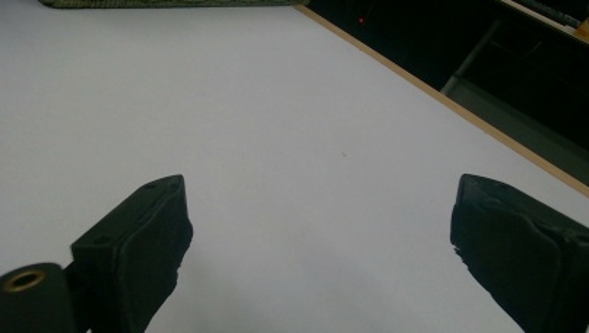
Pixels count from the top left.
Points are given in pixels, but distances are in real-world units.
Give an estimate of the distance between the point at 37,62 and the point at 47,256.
About 15.5 cm
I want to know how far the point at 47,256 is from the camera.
About 13.2 cm
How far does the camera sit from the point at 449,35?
About 142.7 cm
